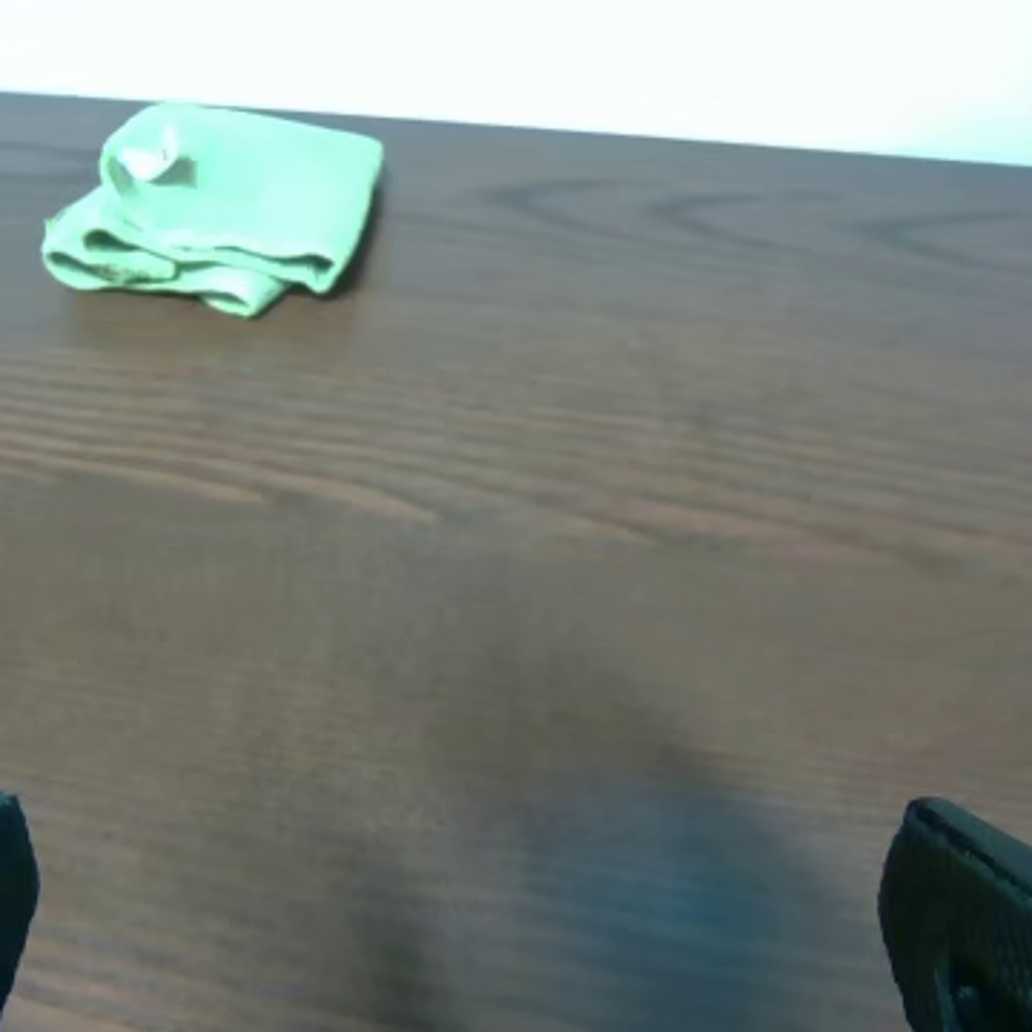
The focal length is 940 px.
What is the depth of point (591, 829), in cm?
24.4
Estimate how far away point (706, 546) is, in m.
0.320
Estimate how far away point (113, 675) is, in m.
0.275
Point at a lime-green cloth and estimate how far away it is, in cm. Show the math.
Pixel: (225, 210)
Endpoints: (95, 189), (358, 233)
Span in the image = √((358 − 95)² + (233 − 189)²) = 267 px
Real span ≈ 11.9 cm
Depth = focal length × real span ÷ span in the image = 940 × 11.9 ÷ 267 = 41.9 cm
